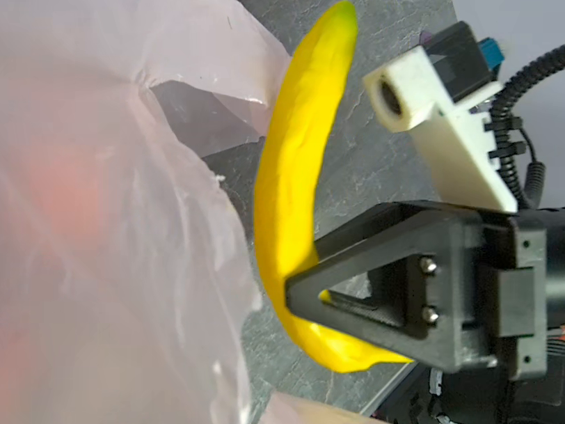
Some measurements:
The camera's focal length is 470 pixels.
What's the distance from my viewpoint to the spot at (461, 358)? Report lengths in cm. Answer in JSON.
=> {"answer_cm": 20.4}
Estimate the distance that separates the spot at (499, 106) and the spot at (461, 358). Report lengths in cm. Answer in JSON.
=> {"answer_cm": 10.1}
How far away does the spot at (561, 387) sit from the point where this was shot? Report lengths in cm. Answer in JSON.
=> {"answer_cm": 38.8}
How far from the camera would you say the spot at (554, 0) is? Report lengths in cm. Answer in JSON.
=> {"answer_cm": 59.9}
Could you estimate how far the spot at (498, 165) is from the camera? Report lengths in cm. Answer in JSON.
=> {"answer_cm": 22.2}
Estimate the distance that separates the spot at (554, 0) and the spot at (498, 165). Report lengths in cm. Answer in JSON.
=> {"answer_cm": 48.7}
